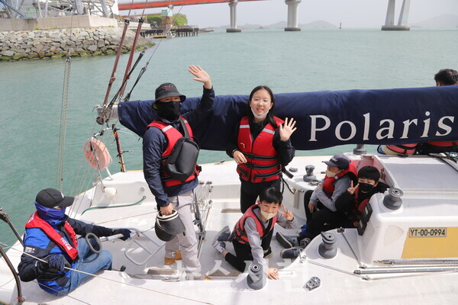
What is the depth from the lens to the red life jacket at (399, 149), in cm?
313.1
